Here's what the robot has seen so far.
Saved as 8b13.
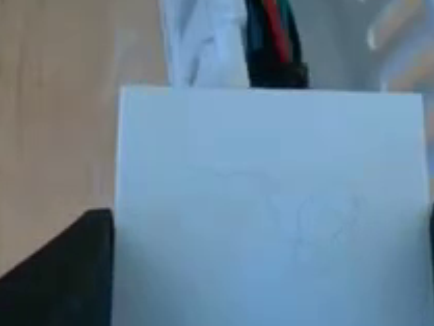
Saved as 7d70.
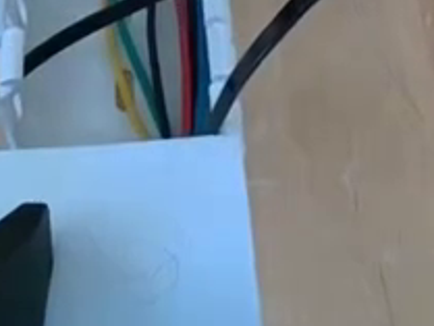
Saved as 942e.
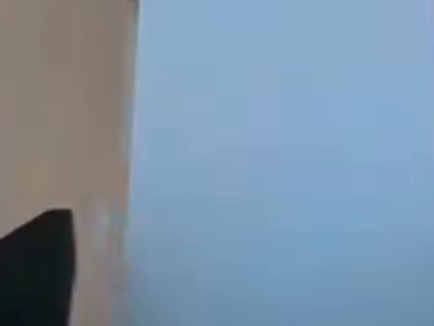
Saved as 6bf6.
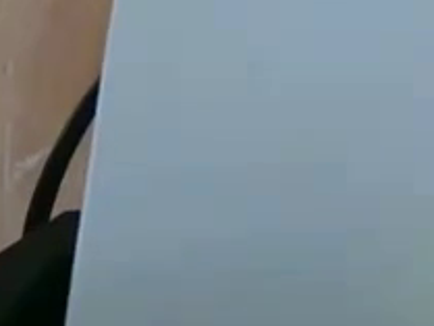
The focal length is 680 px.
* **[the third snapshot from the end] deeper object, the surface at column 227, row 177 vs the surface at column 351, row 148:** surface at column 351, row 148
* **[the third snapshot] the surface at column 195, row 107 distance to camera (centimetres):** 10.3
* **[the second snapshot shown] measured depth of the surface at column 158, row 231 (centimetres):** 9.9
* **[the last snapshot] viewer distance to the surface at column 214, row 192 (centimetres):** 7.5
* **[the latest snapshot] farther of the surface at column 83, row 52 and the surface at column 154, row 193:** surface at column 83, row 52
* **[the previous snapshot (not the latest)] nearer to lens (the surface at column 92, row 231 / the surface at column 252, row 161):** surface at column 252, row 161
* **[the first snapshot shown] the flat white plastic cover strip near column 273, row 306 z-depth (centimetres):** 8.7
